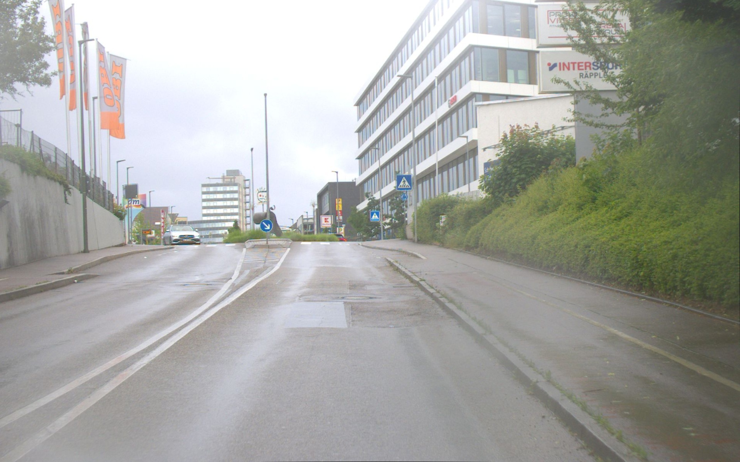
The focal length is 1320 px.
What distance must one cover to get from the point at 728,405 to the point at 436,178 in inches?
2164

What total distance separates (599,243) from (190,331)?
381 inches

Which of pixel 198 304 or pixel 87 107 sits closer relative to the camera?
pixel 198 304

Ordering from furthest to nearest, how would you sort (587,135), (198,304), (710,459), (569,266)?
(587,135), (569,266), (198,304), (710,459)

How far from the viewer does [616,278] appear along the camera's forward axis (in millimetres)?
22041

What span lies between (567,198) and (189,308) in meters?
15.1

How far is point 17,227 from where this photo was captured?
3495 cm

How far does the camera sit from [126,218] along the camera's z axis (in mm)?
65009

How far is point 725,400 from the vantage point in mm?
9318

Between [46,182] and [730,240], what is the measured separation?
91.0ft

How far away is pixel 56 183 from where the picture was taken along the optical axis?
1671 inches

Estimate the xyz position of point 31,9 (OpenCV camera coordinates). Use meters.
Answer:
(-10.75, -6.88, 42.21)

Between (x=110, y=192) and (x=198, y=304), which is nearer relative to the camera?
(x=198, y=304)

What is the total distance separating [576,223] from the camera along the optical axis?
27.5 metres

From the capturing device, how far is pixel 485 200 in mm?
49198

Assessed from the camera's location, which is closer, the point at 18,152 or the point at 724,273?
the point at 724,273

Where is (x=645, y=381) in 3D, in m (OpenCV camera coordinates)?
(2.19, 1.22, 10.42)

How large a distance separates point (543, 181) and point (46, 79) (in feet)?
55.4

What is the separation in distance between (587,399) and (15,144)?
3248 cm

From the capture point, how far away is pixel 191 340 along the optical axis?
52.5ft

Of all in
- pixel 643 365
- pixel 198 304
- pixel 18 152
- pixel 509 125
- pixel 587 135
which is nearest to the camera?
pixel 643 365

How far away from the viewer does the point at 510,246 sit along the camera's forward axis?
1469 inches

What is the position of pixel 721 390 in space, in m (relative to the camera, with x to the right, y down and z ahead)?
(2.63, 1.21, 9.82)
